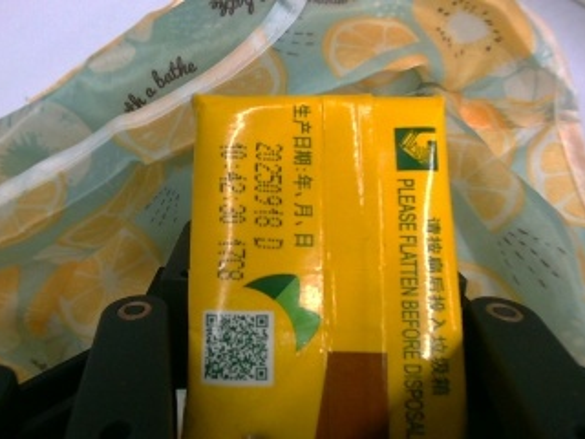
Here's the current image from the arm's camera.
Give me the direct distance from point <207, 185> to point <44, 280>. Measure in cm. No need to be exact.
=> 12cm
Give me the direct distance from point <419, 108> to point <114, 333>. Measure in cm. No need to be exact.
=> 7cm
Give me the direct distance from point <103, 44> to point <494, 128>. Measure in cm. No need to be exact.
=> 18cm
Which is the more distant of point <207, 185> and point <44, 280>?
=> point <44, 280>
